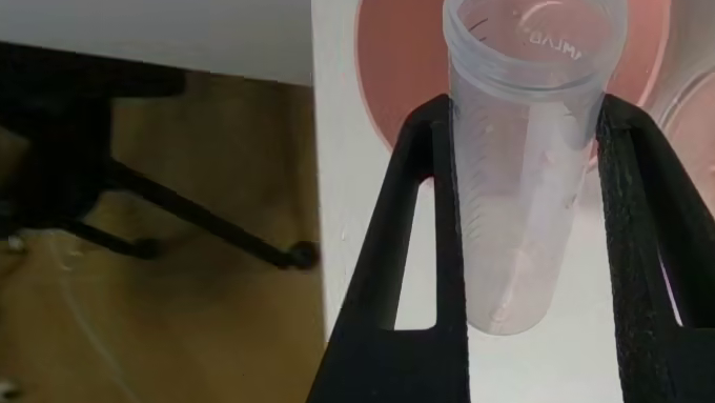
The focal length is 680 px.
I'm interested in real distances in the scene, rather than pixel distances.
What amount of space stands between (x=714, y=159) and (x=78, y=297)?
7.459ft

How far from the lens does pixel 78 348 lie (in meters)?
2.301

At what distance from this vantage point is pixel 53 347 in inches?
94.85

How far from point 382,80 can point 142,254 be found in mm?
1786

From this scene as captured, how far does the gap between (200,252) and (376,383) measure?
6.058 ft

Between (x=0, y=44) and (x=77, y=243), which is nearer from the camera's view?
(x=0, y=44)

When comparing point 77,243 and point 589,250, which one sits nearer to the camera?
point 589,250

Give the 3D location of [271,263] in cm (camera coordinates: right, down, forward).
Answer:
(-17.4, 13.0, 153.5)

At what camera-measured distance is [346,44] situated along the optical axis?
1.423 feet

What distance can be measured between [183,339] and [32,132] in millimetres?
972

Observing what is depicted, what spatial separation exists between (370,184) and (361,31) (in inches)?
4.92

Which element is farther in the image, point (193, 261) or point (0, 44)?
point (193, 261)

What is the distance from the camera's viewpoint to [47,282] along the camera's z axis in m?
2.432

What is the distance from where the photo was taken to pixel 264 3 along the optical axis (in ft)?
2.107

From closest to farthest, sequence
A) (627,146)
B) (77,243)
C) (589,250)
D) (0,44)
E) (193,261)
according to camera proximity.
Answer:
(627,146)
(589,250)
(0,44)
(193,261)
(77,243)

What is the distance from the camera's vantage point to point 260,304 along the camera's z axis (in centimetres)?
172.7

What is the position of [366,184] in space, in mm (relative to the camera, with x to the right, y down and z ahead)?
(8, -11, 427)

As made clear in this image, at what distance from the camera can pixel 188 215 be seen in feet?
4.383

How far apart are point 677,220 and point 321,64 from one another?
0.374 metres

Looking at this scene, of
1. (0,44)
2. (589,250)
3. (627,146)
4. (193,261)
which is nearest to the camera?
(627,146)

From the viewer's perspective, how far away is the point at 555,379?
34.3cm

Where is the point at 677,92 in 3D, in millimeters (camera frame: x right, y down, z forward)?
(151, -51, 296)

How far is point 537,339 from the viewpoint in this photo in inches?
13.77
